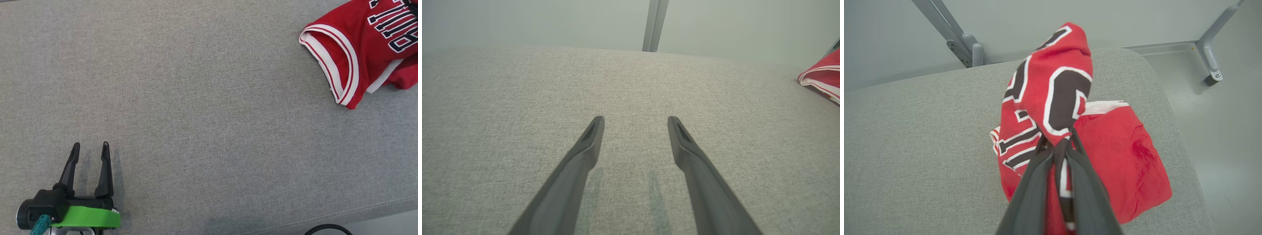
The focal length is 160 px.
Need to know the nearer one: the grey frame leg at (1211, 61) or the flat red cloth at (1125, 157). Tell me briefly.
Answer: The flat red cloth, it seems.
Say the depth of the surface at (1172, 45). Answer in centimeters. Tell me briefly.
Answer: 72.5 cm or so.
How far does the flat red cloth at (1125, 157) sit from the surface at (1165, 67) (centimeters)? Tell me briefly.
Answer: Just about 81.3 cm.
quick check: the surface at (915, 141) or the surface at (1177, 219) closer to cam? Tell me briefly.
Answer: The surface at (1177, 219), by the look of it.
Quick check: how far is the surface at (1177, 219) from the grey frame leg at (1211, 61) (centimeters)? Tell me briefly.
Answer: roughly 86.1 cm
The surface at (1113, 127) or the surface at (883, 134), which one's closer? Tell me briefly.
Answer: It looks like the surface at (1113, 127) is nearer.
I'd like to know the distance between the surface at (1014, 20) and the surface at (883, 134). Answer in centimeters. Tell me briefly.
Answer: My estimate is 43.7 cm.
